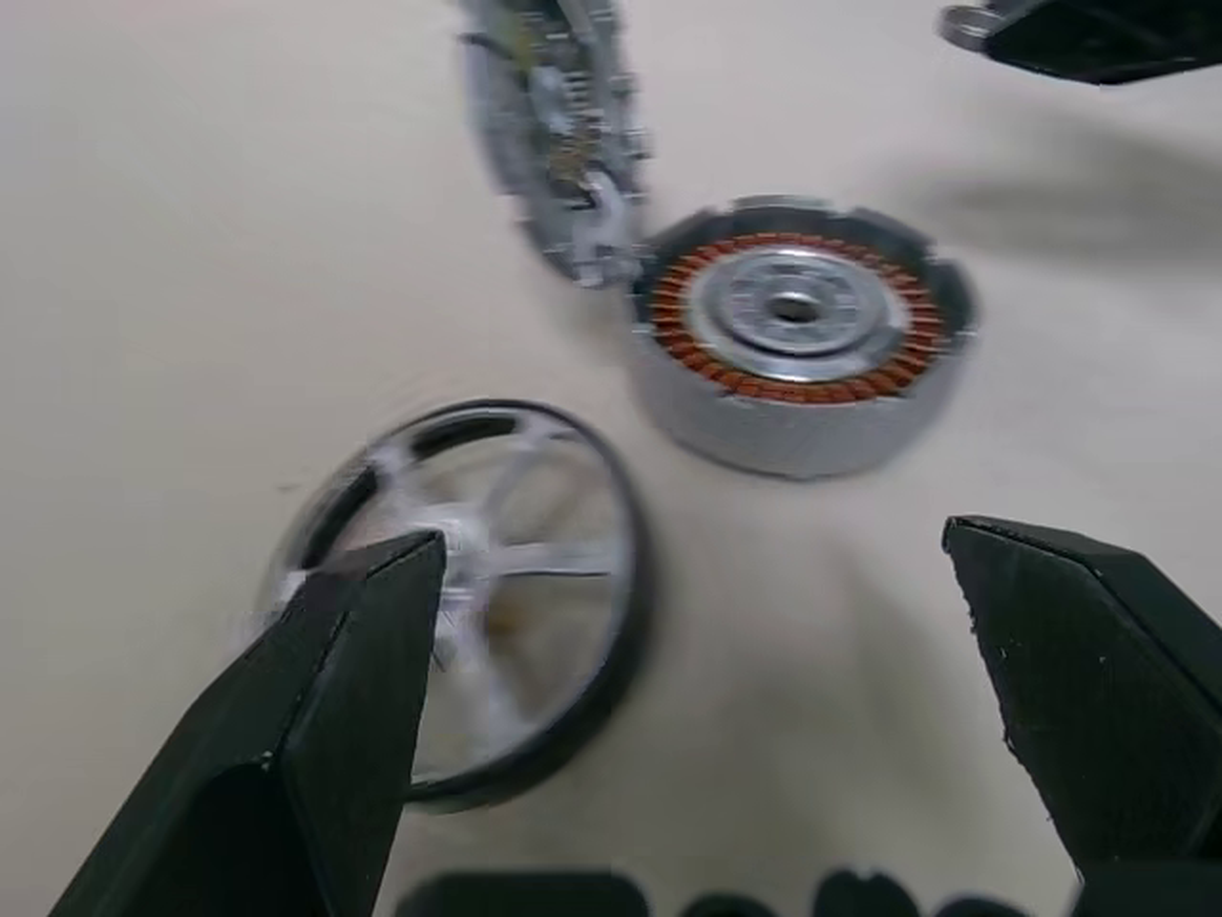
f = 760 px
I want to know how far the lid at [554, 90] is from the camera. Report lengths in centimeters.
16.7cm.
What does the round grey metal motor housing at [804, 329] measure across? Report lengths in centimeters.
8.2cm.
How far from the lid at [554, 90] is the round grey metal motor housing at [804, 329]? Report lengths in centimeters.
8.1cm.
